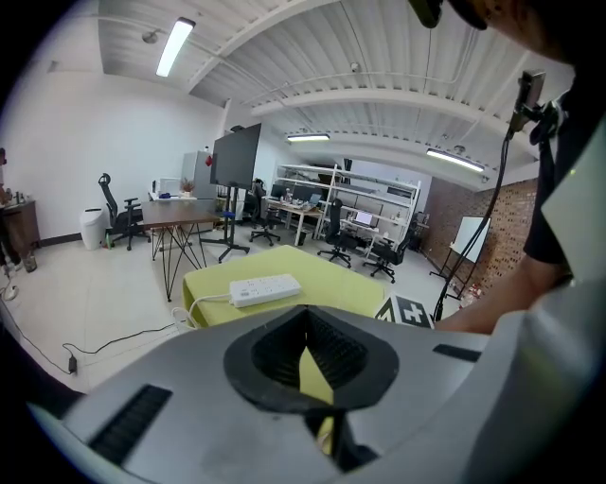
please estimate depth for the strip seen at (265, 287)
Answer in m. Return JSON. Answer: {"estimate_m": 0.414}
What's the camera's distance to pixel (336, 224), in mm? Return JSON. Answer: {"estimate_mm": 2512}
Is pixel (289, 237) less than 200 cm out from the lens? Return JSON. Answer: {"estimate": false}
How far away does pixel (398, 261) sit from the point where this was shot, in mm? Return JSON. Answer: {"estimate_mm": 2193}
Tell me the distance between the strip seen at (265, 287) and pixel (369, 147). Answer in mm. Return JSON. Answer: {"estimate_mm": 4075}
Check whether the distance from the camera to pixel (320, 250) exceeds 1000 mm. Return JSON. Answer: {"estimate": true}
